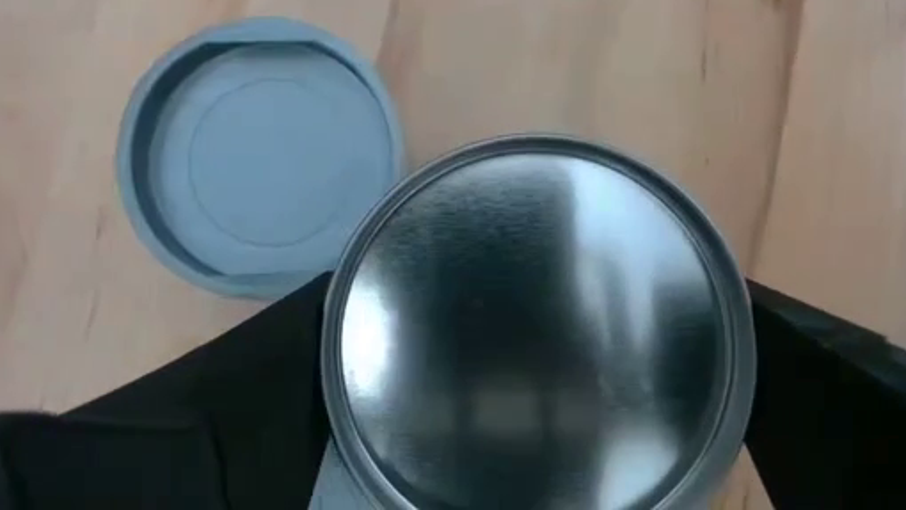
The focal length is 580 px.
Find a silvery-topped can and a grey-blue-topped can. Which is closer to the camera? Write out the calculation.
Silvery-topped can: at (535, 322), depth: about 9.3 cm
Grey-blue-topped can: at (262, 153), depth: about 13.6 cm
Depths: 9.3 < 13.6
Answer: silvery-topped can
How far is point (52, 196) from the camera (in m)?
0.18
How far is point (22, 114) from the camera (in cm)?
18.3
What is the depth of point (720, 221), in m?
0.19
